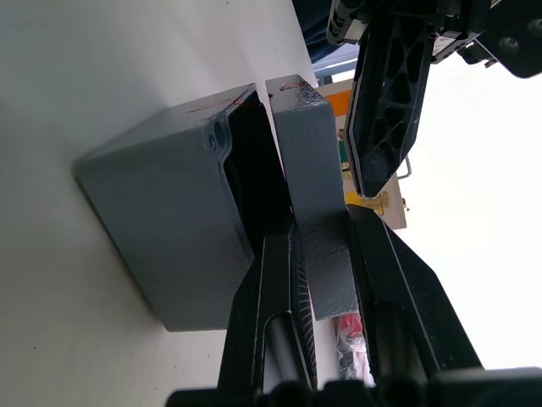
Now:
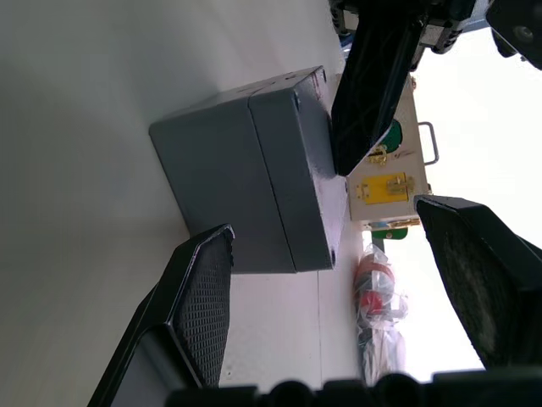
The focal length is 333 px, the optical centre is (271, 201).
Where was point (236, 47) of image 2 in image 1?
[191, 51]
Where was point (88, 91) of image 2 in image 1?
out of view
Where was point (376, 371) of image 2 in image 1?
hidden
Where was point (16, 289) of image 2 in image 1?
out of view
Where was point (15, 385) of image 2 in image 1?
out of view
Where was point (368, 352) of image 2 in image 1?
[350, 370]
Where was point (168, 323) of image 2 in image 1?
on the gripper
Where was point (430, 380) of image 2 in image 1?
on the gripper
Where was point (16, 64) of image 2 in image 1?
out of view
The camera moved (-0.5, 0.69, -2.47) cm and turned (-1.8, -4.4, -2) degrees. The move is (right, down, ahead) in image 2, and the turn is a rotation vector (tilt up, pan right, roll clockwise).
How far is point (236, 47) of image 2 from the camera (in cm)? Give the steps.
Match in image 1: (191, 51)
Lens distortion: small
Without the rotation = (191, 51) rotated by (1.8, 4.4, 2) degrees = (222, 38)
Disparity in x = 222 − 236 = -14 px
Pixels from centre = 222 − 271 = -49 px
Depth = (focal length × move right − pixels from centre × move ahead) ÷ disparity = (333 × (-0.5) − (-49) × (-2.47)) ÷ (-14) = (-166.5 − 121.03) ÷ (-14) = -287.53 ÷ (-14) = 20.5 cm
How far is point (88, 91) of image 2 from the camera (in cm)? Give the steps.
Match in image 1: out of view, so can't triangulate
Depth ≈ 9.1 cm
